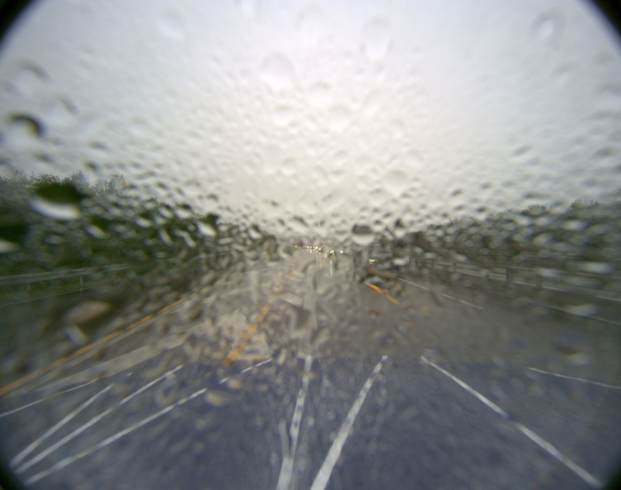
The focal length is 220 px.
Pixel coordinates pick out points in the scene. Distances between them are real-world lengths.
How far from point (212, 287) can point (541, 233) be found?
50348mm

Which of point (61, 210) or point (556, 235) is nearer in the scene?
point (61, 210)

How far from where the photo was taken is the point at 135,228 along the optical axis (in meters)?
18.9

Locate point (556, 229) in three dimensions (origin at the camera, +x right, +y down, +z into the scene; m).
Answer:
(38.89, -2.87, 34.66)

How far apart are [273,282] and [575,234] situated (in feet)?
150

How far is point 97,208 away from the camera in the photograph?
17.2 meters

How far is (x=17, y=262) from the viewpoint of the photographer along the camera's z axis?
10.5 metres

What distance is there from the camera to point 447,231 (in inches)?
2471

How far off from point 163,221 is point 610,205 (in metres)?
54.9

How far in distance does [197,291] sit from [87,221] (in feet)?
41.9

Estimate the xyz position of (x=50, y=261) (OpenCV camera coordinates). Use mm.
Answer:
(-14081, 737, 11746)

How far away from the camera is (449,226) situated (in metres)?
61.1

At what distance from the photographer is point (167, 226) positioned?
2358 cm

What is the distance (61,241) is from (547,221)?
195ft

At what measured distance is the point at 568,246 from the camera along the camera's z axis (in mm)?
32111

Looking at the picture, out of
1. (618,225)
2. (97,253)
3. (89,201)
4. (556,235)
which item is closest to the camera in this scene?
(97,253)

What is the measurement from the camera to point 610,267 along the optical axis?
366 inches

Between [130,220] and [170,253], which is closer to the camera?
[130,220]

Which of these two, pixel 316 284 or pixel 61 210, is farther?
pixel 61 210

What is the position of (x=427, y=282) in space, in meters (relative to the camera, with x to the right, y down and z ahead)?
(5.17, 1.57, 9.76)

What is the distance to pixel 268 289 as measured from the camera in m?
8.51

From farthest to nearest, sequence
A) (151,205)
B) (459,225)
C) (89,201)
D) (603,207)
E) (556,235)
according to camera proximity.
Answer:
(459,225) > (556,235) > (603,207) > (151,205) > (89,201)

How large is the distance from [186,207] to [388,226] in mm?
58383
